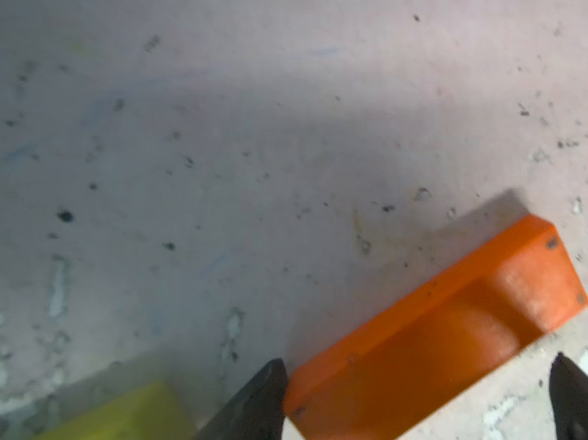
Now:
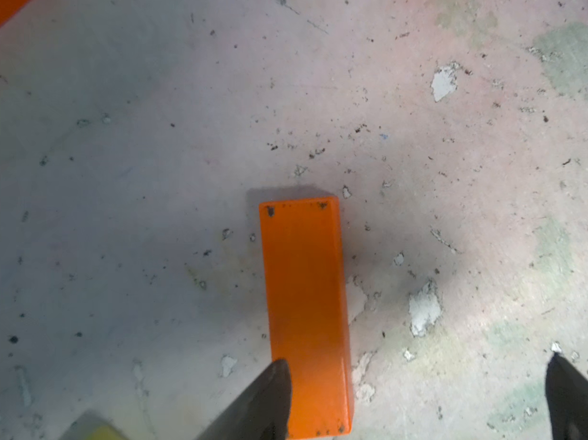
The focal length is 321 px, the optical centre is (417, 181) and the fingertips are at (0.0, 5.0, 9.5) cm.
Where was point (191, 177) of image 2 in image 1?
[410, 101]
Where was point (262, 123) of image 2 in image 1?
[525, 75]
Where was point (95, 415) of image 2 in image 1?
[152, 363]
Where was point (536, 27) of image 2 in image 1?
out of view
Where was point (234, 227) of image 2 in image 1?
[435, 191]
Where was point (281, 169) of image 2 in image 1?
[520, 144]
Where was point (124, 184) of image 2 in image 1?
[318, 66]
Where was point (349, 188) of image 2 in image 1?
[581, 202]
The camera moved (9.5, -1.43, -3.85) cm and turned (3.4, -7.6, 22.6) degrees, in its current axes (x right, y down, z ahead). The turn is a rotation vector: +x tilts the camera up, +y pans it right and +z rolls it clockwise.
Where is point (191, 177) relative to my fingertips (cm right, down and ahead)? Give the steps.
Match in image 1: (410, 101)
Lens distortion: small
Without the rotation = (410, 101) rotated by (-3.4, 7.6, -22.6) degrees = (425, 121)
Disparity in x = 425 - 191 = 234 px
Pixels from centre = 425 - 417 = 8 px
Depth = (focal length * move right - pixels from centre * move ahead) / disparity = (321 * 9.5 - 8 * (-3.85)) / 234 = (3049.5 - (-30.8)) / 234 = 3080.3 / 234 = 13.2 cm
Right of the camera = (x - centre x) * depth / focal length = (191 - 417) * 13.2 / 321 = -9.3 cm
Down from the camera = (y - centre y) * depth / focal length = (177 - 181) * 13.2 / 321 = -0.2 cm
Offset = (right, down, depth) - fingertips = (-9.3, -0.2, 13.2) - (0.0, 5.0, 9.5) = (-9.3, -5.2, 3.7) cm
Would the fingertips close on that exact spot? no
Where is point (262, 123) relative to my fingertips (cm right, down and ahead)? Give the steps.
Match in image 1: (525, 75)
Lens distortion: small
Without the rotation = (525, 75) rotated by (-3.4, 7.6, -22.6) degrees = (523, 49)
Disparity in x = 523 - 262 = 261 px
Pixels from centre = 523 - 417 = 106 px
Depth = (focal length * move right - pixels from centre * move ahead) / disparity = (321 * 9.5 - 106 * (-3.85)) / 261 = (3049.5 - (-408.1)) / 261 = 3457.6 / 261 = 13.2 cm
Right of the camera = (x - centre x) * depth / focal length = (262 - 417) * 13.2 / 321 = -6.4 cm
Down from the camera = (y - centre y) * depth / focal length = (123 - 181) * 13.2 / 321 = -2.4 cm
Offset = (right, down, depth) - fingertips = (-6.4, -2.4, 13.2) - (0.0, 5.0, 9.5) = (-6.4, -7.4, 3.7) cm
Would the fingertips close on that exact spot? no
